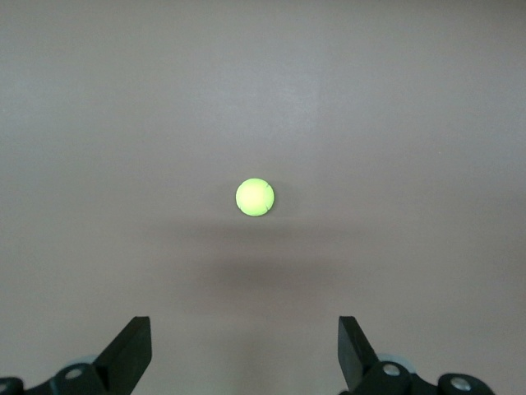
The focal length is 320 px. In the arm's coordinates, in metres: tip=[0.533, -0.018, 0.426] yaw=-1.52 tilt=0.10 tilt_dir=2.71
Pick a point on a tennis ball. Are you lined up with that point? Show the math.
Tennis ball: pixel (255, 195)
Spot straight below the gripper: (270, 196)
Gap right in the image: about -0.025 m
Gap up in the image: about 0.004 m
Image right, in the arm's axes = (cos(yaw), sin(yaw)) = (cos(-1.52), sin(-1.52)) = (0.051, -0.999)
Image up, in the arm's axes = (-sin(yaw), cos(yaw)) = (0.999, 0.051)
Move = gap right * image right + gap up * image up = -0.025 * (0.051, -0.999) + 0.004 * (0.999, 0.051) = (0.003, 0.025) m
New position = tip + move = (0.533, -0.018) + (0.003, 0.025) = (0.536, 0.007) m
Distance to move = sqrt(0.003^2 + 0.025^2) = 0.025 m
Lined up (within 0.02 m)? 0.025 >= 0.02, so no
